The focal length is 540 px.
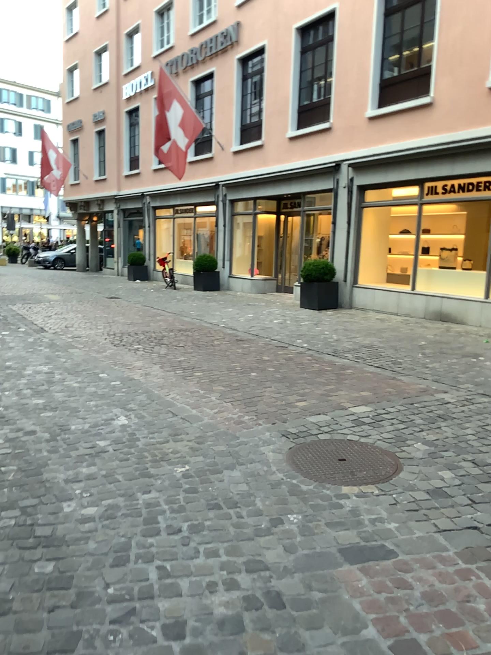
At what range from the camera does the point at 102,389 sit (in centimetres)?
493

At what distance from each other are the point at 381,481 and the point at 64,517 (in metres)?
1.75

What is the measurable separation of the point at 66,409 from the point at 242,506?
2.05 m

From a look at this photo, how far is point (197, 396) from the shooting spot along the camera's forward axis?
190 inches

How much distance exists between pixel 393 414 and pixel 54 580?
2961 mm

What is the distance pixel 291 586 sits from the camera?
2.17 m

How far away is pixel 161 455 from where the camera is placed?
3461 millimetres

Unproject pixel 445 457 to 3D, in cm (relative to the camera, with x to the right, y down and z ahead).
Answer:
(128, 88, 347)

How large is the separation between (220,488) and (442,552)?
119 centimetres

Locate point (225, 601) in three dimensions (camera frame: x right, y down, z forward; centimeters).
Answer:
(-7, 106, 206)

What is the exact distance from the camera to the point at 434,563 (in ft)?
7.68

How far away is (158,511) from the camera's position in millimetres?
2723

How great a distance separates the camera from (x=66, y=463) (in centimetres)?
327

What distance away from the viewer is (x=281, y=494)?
9.82 feet

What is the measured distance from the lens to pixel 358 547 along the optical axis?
246 centimetres

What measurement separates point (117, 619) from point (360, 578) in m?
0.97

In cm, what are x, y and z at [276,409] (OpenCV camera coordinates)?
(26, 74, 450)
